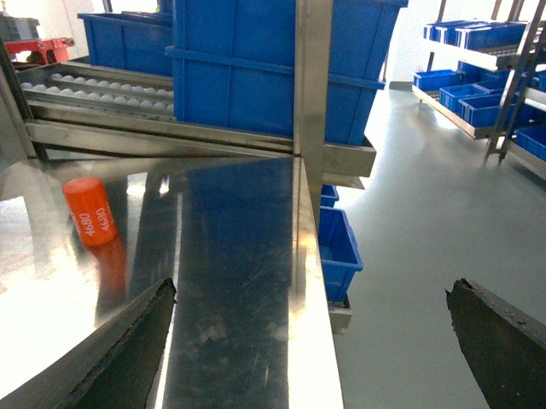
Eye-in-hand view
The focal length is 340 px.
From the lens, pixel (176, 339) is about 329 mm away.
Comparing pixel (115, 99) with pixel (25, 269), the nearer to the camera is pixel (25, 269).
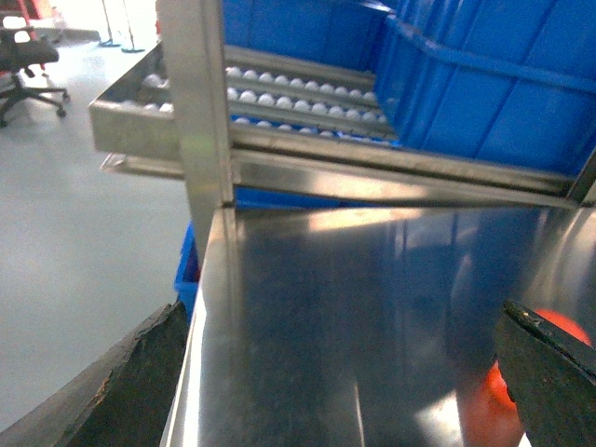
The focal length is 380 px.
From the lens, pixel (254, 92) is about 791 mm away.
Comparing pixel (223, 229) with pixel (169, 370), the nearer to the camera is pixel (169, 370).
